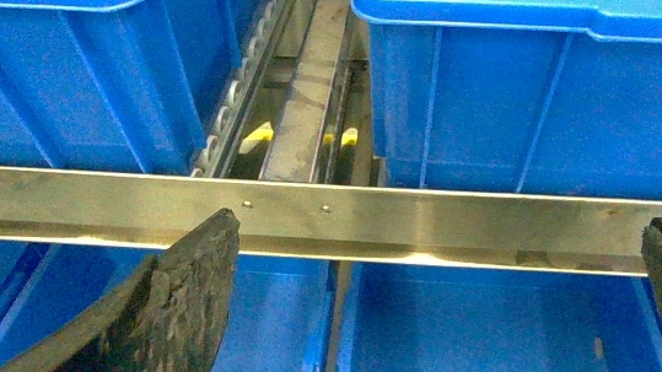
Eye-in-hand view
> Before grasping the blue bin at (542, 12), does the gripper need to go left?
no
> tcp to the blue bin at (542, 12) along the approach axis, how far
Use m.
roughly 0.143 m
